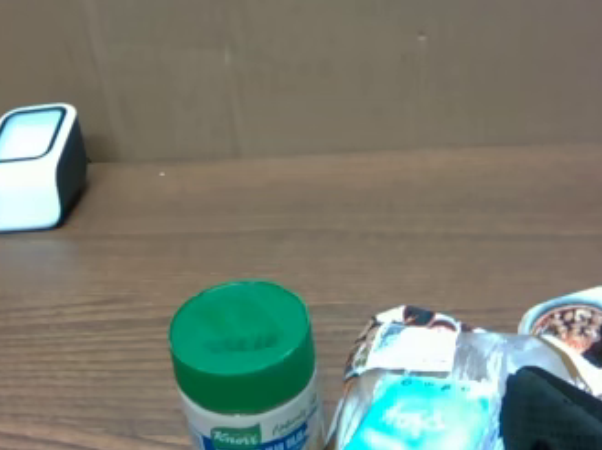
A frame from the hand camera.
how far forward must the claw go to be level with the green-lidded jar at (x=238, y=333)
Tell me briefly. About 13.9 cm along the axis.
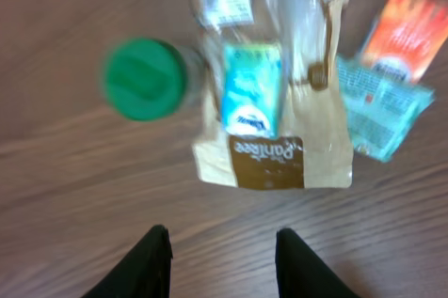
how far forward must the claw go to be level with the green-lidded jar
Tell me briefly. About 16.2 cm along the axis.
